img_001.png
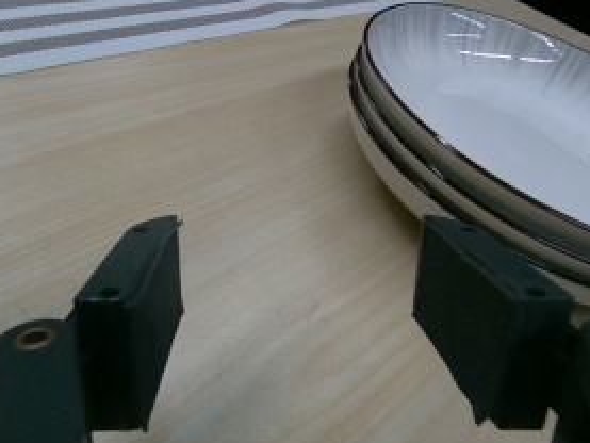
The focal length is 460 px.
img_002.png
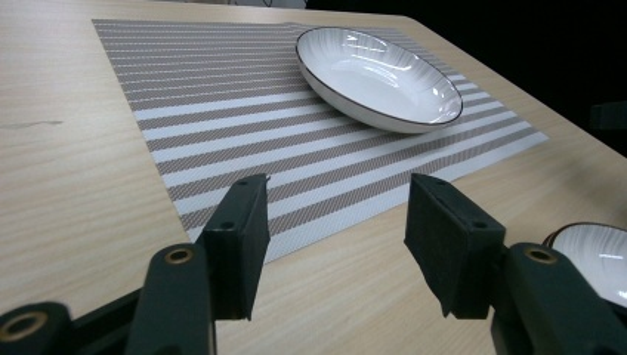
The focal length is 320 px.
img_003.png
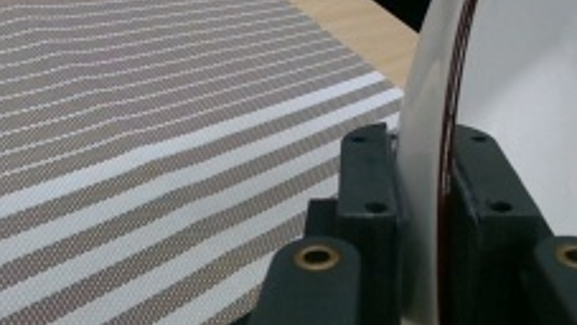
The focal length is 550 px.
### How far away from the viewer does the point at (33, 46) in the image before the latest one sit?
25.6 centimeters

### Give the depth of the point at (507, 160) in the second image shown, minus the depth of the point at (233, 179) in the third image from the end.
15.3 centimeters

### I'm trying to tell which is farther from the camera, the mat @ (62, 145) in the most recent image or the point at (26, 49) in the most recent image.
the point at (26, 49) in the most recent image

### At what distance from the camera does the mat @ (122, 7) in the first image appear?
26.4 centimeters

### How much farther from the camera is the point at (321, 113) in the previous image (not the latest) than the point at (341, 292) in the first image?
13.9 centimeters

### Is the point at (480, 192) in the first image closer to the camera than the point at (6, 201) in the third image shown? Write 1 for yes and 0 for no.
1

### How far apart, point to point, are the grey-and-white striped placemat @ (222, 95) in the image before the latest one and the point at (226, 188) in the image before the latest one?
10.8 centimeters

